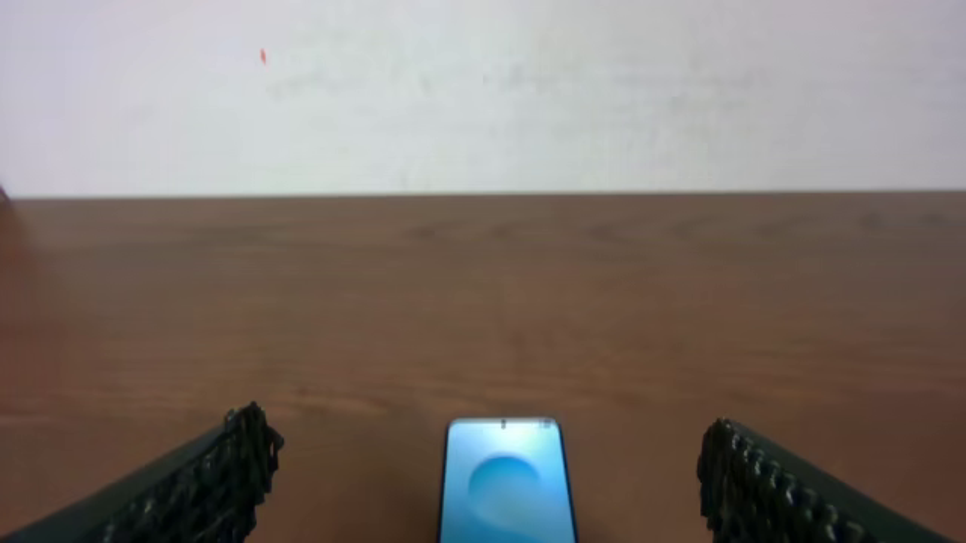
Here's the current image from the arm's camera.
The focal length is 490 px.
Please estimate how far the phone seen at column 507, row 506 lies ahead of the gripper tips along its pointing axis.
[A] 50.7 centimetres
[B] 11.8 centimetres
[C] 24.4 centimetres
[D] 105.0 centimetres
B
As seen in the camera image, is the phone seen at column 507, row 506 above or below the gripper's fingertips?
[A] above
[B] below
B
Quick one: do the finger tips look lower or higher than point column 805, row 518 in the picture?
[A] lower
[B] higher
B
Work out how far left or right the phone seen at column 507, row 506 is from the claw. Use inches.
Right 0.5 inches.
